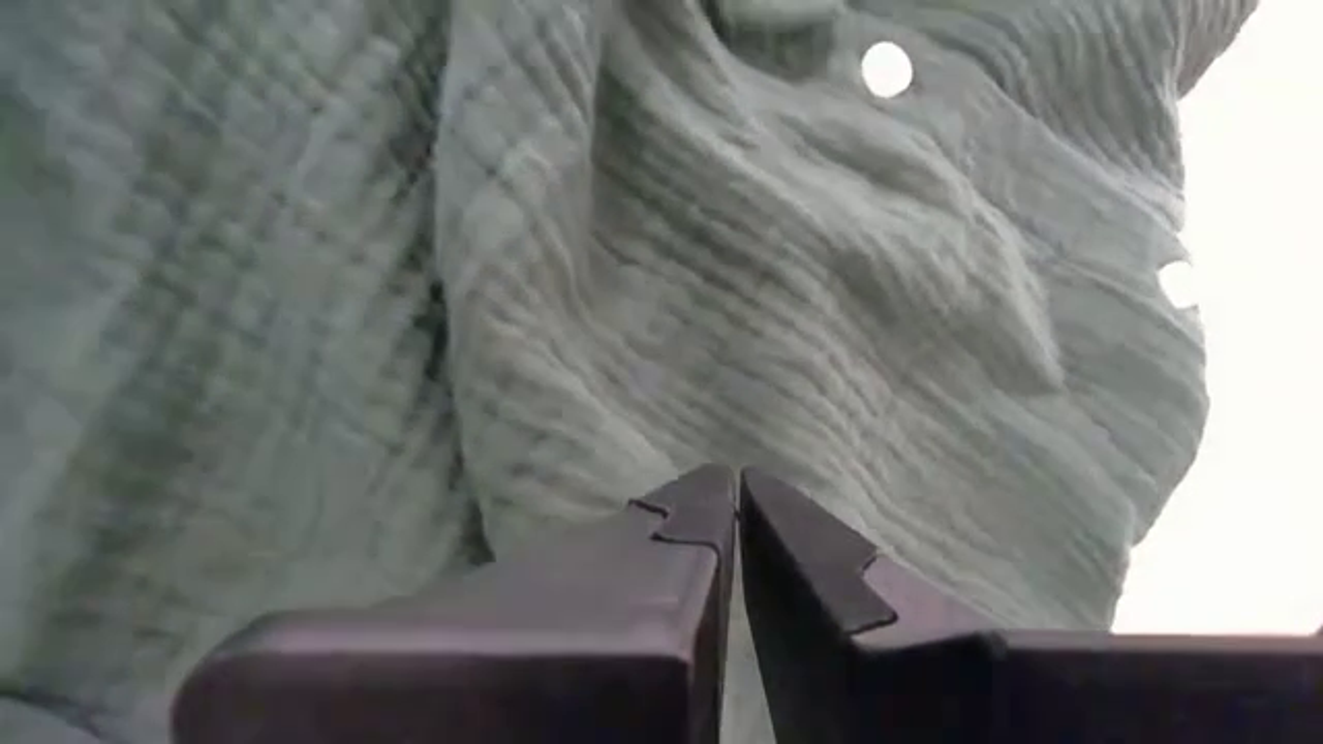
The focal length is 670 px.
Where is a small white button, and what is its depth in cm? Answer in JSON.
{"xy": [889, 69], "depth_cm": 15.9}
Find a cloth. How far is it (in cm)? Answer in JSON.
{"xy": [466, 259], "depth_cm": 11.1}
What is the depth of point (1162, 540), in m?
0.231
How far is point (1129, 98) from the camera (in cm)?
18.1
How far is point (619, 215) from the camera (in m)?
0.134
